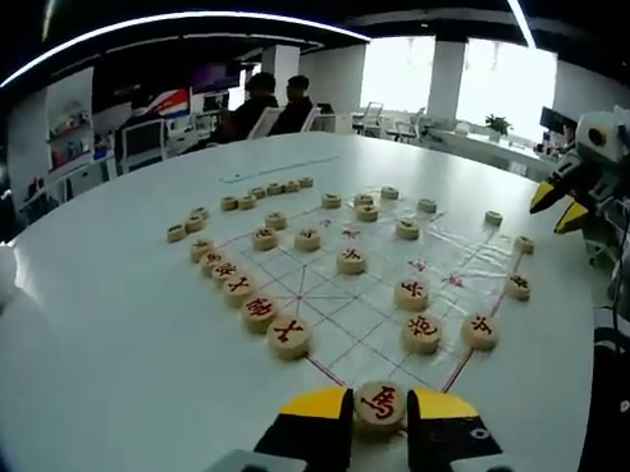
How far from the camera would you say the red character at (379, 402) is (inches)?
3.9 inches

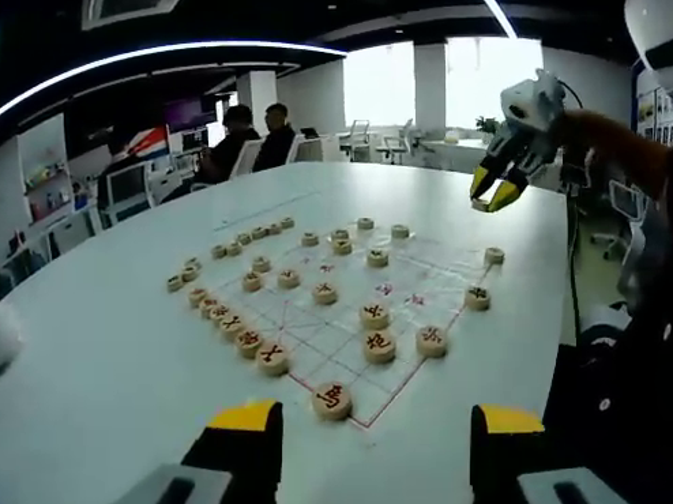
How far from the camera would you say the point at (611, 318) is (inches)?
11.3 inches

